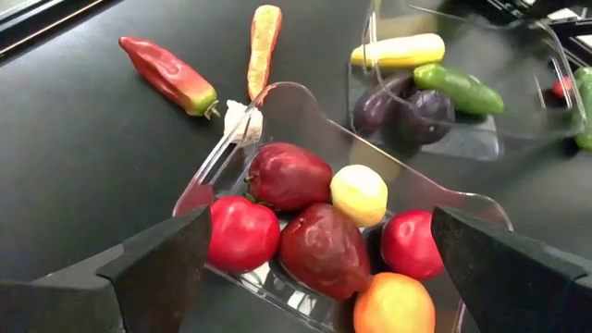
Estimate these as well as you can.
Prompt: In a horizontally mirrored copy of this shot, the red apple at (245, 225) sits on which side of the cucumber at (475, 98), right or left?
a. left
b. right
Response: b

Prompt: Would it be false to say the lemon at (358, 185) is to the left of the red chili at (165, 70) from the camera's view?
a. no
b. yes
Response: b

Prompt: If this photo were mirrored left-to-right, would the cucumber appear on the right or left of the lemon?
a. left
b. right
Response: a

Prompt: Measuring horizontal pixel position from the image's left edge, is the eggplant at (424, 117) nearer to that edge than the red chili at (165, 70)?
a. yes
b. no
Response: b

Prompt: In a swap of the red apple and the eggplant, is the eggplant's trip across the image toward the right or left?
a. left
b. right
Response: a

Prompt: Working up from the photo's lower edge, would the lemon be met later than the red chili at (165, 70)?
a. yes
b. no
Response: b

